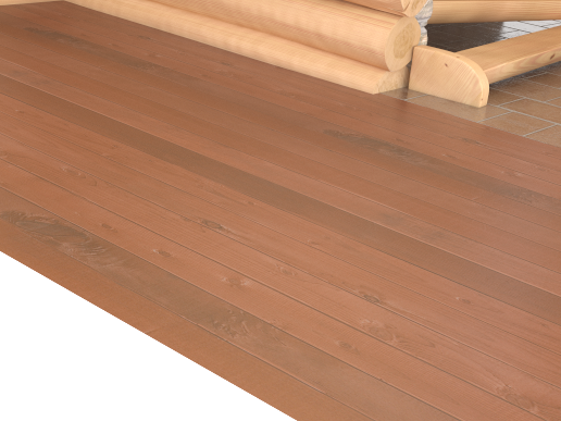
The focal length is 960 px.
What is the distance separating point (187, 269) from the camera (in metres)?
3.43

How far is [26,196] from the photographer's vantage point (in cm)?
394

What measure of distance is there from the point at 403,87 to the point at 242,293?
3179mm

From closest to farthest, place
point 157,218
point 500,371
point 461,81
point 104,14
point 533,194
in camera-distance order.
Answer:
point 500,371 → point 157,218 → point 533,194 → point 461,81 → point 104,14

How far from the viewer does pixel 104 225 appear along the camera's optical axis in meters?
3.73

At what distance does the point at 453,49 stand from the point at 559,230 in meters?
3.55

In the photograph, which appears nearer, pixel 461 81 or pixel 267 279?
pixel 267 279

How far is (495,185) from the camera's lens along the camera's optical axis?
179 inches

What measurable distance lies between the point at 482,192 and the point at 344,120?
3.76 ft

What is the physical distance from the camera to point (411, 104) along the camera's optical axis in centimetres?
577

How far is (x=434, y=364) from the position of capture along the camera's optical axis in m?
2.94

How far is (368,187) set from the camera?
438 centimetres

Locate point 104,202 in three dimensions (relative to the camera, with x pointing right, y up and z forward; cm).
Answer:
(-71, 3, 394)

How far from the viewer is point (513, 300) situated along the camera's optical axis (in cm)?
341

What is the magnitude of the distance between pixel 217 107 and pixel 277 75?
89 cm

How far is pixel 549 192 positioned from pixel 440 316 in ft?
5.06

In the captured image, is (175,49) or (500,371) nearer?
(500,371)

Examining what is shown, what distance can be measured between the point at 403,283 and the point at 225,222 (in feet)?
2.62

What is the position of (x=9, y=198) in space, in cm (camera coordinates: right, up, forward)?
(-108, 4, 390)

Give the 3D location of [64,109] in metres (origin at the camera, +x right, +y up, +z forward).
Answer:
(-1.11, 0.52, 5.08)

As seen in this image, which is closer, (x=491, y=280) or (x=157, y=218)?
(x=491, y=280)

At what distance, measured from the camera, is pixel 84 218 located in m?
3.78

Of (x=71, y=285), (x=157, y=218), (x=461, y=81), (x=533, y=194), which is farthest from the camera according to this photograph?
(x=461, y=81)
